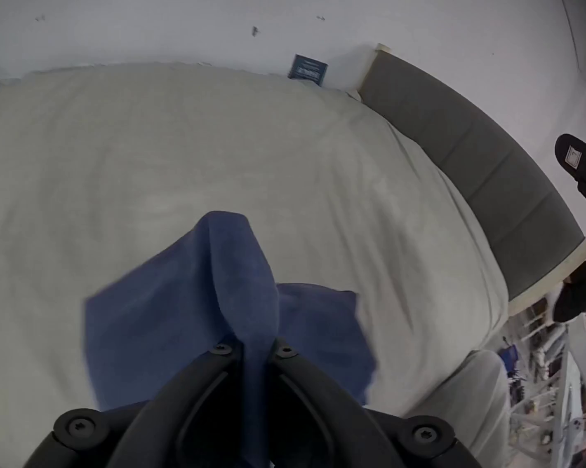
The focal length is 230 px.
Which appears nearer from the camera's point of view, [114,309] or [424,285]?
[114,309]

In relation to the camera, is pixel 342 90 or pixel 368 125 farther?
pixel 342 90

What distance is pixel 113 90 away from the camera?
16.05 inches

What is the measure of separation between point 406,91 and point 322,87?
400mm

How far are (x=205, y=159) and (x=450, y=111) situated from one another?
2.662 feet

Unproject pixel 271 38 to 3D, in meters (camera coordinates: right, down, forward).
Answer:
(-0.062, -0.866, 0.800)

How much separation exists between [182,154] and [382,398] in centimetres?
46.2

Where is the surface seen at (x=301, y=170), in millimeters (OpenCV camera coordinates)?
(17, -119, 430)

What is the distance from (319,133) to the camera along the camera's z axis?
56.3 cm

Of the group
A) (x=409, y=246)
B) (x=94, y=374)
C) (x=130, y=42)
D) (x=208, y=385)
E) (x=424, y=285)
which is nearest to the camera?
(x=208, y=385)

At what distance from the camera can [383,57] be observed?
87.1 cm

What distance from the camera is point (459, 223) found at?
560mm

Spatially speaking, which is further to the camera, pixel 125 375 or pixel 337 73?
pixel 337 73

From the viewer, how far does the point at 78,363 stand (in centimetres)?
13.2

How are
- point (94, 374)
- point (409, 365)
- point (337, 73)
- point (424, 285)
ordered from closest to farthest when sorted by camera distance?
point (94, 374) < point (409, 365) < point (424, 285) < point (337, 73)

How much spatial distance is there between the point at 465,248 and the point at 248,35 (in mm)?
1111

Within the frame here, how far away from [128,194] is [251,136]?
274mm

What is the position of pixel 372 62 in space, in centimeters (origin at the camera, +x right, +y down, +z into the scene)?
(42.8, -84.6, 93.6)

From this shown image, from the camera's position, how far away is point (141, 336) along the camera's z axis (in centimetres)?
16.7

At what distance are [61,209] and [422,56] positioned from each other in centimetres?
170.8

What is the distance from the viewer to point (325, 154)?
50.2cm

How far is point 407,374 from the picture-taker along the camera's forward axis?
27.0 cm

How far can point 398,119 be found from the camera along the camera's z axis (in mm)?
837
